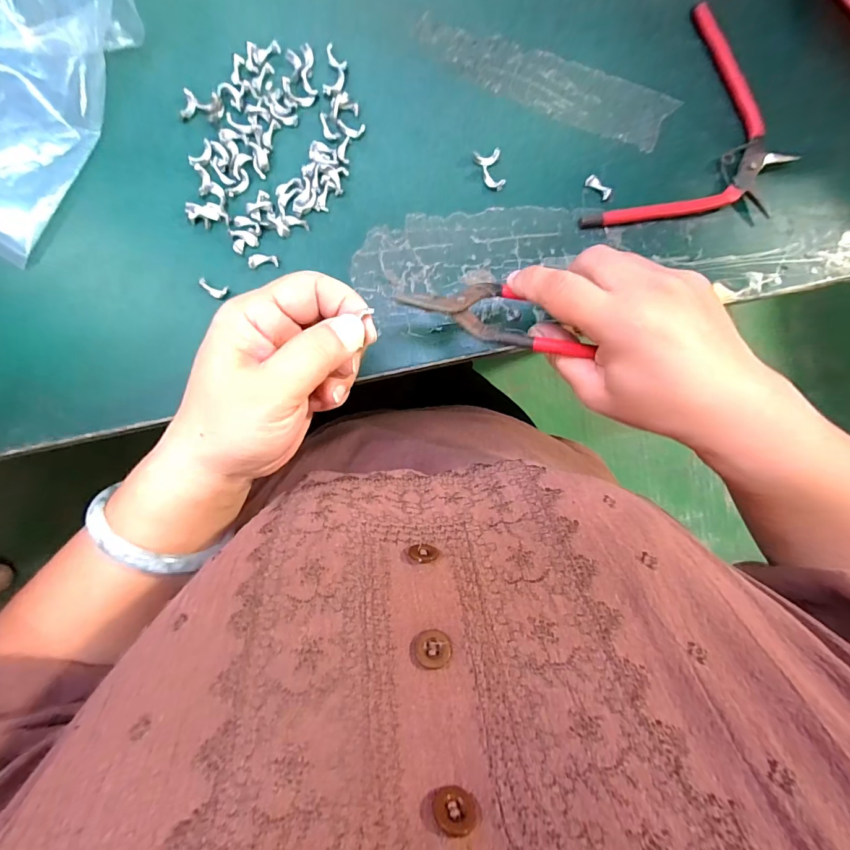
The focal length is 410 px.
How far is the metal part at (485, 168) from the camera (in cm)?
27.9
